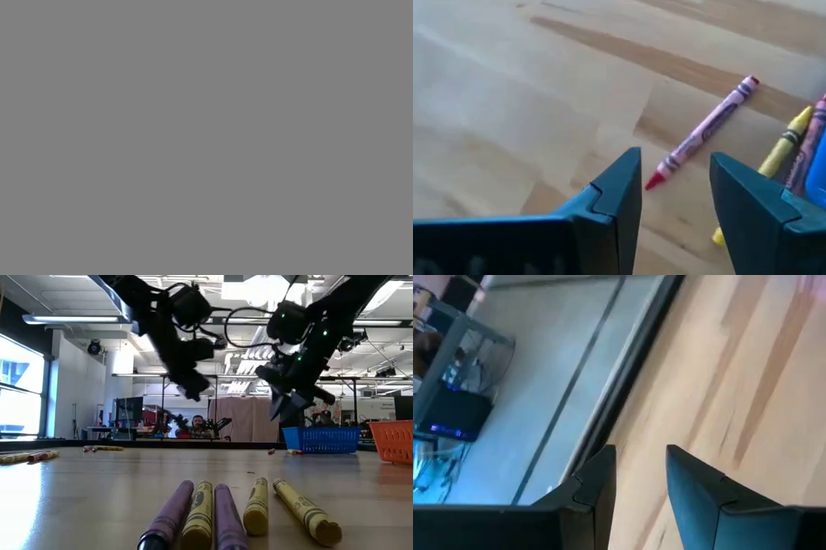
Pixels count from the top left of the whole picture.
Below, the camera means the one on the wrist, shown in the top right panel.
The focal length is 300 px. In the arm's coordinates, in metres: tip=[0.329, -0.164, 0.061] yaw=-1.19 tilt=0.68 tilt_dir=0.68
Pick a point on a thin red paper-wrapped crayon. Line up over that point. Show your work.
Thin red paper-wrapped crayon: at (704, 131)
Going straight down, the gripper lands at: (700, 174)
Gap right in the image ≈ 0.005 m
Gap up in the image ≈ 0.025 m
Image right, in the arm's axes = (cos(yaw), sin(yaw)) = (cos(-1.19), sin(-1.19)) = (0.372, -0.928)
Image up, in the arm's axes = (-sin(yaw), cos(yaw)) = (0.928, 0.372)
Move = gap right × image right + gap up × image up = 0.005 × (0.372, -0.928) + 0.025 × (0.928, 0.372) = (0.025, 0.005) m
Goal = tip + move = (0.329, -0.164) + (0.025, 0.005) = (0.354, -0.159) m
Distance to move = √(0.025² + 0.005²) = 0.025 m
Already lined up (within 0.02 m)? 0.025 ≥ 0.02, so no
